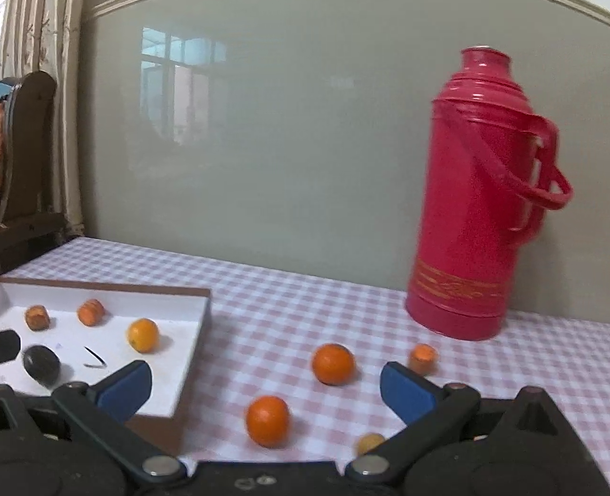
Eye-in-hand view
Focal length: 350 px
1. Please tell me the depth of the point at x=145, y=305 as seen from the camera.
15.5 in.
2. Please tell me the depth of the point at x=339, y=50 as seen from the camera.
19.8 in.
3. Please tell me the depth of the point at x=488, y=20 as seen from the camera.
16.6 in.
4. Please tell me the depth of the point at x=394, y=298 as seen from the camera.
20.5 in.
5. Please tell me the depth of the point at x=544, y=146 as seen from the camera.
12.3 in.
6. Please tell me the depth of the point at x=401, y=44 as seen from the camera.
18.7 in.
